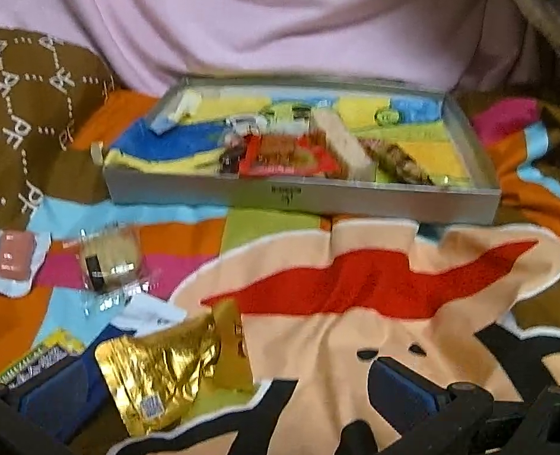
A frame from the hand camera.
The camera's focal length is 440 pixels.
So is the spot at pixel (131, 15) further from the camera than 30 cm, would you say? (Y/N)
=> Y.
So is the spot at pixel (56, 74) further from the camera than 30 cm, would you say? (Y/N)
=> Y.
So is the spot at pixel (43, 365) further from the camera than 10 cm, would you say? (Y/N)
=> Y.
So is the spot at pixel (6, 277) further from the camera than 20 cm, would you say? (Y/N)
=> Y.
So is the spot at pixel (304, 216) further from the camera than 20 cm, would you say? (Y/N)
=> Y.
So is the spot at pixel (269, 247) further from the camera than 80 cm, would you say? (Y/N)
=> N.
